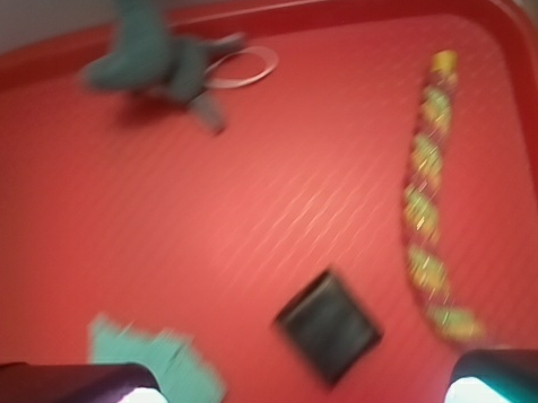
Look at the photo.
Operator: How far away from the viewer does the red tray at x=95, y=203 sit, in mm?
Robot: The depth is 221 millimeters.
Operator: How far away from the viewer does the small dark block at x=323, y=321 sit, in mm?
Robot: The depth is 193 millimeters.
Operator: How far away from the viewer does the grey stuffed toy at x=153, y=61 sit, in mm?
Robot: The depth is 181 millimeters.
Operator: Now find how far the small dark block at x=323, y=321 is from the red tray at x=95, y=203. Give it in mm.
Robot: ~152 millimeters
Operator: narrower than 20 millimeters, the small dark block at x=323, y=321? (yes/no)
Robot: no
